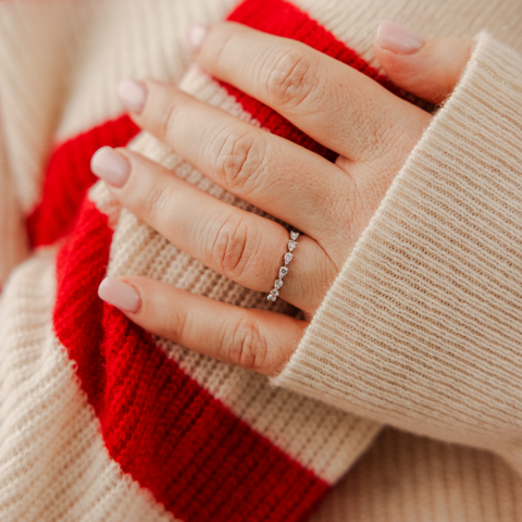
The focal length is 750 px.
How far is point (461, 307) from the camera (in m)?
0.182
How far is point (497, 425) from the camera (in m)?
0.191
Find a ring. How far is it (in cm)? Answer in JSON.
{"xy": [284, 268], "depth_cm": 18.8}
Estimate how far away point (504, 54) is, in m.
0.185
